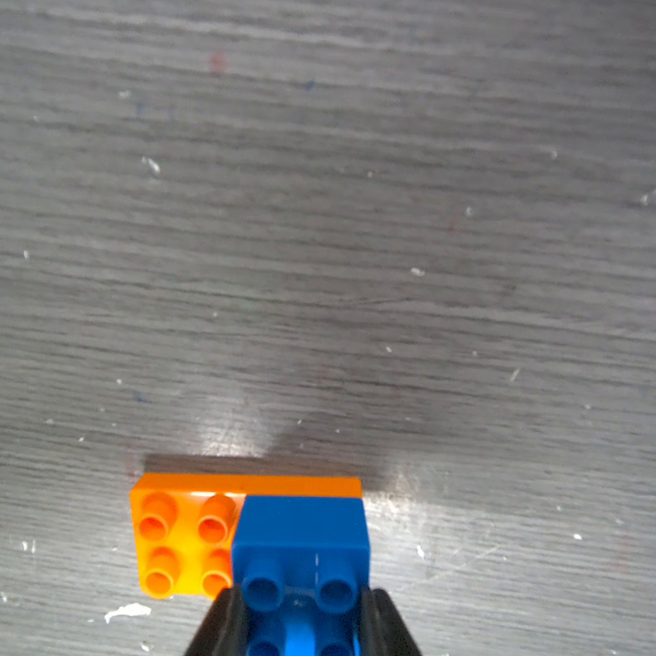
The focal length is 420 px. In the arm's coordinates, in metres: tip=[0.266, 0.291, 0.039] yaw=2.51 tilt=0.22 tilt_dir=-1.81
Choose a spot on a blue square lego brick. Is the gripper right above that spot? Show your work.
Blue square lego brick: at (302, 542)
Going straight down, the gripper lands at: (321, 607)
Offset right in the image ≈ -0.005 m
Offset up in the image ≈ 0.016 m
Image right, in the arm's axes = (cos(yaw), sin(yaw)) = (cos(2.51), sin(2.51)) = (-0.807, 0.590)
Image up, in the arm's axes = (-sin(yaw), cos(yaw)) = (-0.590, -0.807)
Move = offset right · image right + offset up · image up = -0.005 · (-0.807, 0.590) + 0.016 · (-0.590, -0.807) = (-0.005, -0.016) m
New position = tip + move = (0.266, 0.291) + (-0.005, -0.016) = (0.261, 0.275) m
Distance to move = √((-0.005)² + (-0.016)²) = 0.017 m
Lined up (within 0.02 m)? 0.017 < 0.02, so yes
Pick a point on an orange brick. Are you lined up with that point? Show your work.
Orange brick: at (187, 509)
Going straight down, the gripper lands at: (321, 607)
Offset right in the image ≈ -0.038 m
Offset up in the image ≈ 0.010 m
Image right, in the arm's axes = (cos(yaw), sin(yaw)) = (cos(2.51), sin(2.51)) = (-0.807, 0.590)
Image up, in the arm's axes = (-sin(yaw), cos(yaw)) = (-0.590, -0.807)
Move = offset right · image right + offset up · image up = -0.038 · (-0.807, 0.590) + 0.010 · (-0.590, -0.807) = (0.025, -0.030) m
New position = tip + move = (0.266, 0.291) + (0.025, -0.030) = (0.291, 0.261) m
Distance to move = √(0.025² + (-0.030)²) = 0.039 m
Lined up (within 0.02 m)? 0.039 ≥ 0.02, so no
